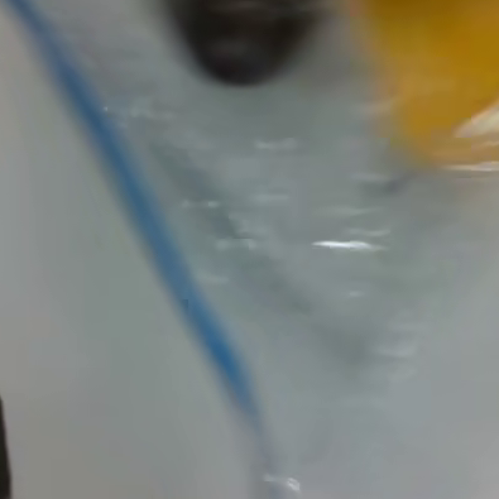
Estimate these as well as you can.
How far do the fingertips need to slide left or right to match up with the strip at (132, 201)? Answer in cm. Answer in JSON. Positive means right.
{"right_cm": -6.8}
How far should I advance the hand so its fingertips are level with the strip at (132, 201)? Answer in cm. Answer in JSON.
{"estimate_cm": 24.3}
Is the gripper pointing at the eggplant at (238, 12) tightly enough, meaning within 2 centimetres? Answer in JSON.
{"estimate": false}
